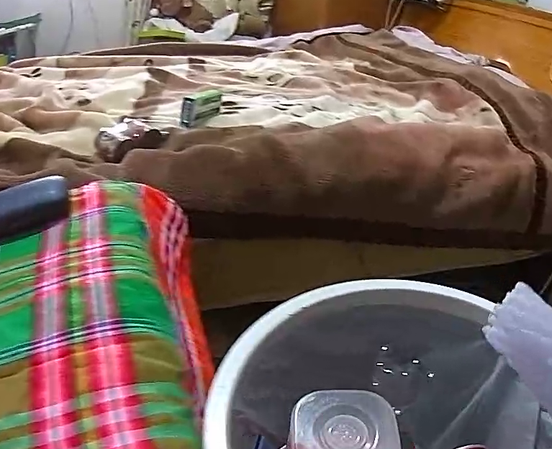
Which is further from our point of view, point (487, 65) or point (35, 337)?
point (487, 65)

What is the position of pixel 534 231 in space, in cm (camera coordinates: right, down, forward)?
(50.6, -0.9, 77.6)

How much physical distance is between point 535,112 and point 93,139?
3.109 feet

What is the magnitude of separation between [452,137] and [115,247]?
652mm

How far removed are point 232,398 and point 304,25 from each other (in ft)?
7.307

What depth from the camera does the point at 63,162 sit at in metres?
0.636

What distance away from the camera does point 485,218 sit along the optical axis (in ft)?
2.426

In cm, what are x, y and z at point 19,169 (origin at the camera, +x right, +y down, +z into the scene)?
(-42.2, -11.4, 64.6)

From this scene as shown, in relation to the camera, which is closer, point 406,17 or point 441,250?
point 441,250

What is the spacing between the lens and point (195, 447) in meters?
0.193

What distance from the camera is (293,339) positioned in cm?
27.1

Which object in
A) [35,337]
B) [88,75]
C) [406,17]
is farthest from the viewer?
[406,17]

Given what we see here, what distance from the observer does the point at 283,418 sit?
27.3 centimetres

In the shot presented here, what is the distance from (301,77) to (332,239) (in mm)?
696

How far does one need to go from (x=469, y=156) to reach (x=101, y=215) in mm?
643

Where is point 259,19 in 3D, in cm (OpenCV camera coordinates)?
(-12.6, -121.9, 242.1)

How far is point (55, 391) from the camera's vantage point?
0.695 feet

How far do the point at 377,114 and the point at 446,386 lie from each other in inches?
28.30

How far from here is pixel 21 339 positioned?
0.245 m

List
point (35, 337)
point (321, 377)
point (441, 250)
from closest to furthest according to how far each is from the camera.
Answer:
point (35, 337)
point (321, 377)
point (441, 250)

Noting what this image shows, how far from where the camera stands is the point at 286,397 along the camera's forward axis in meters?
0.274

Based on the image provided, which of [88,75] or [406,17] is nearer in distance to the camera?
[88,75]

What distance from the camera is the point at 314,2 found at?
2008mm
